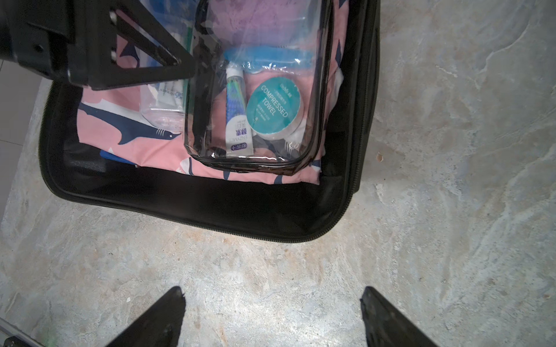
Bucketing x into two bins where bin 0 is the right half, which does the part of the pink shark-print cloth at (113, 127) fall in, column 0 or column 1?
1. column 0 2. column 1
2.
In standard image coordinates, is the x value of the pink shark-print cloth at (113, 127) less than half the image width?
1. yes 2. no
1.
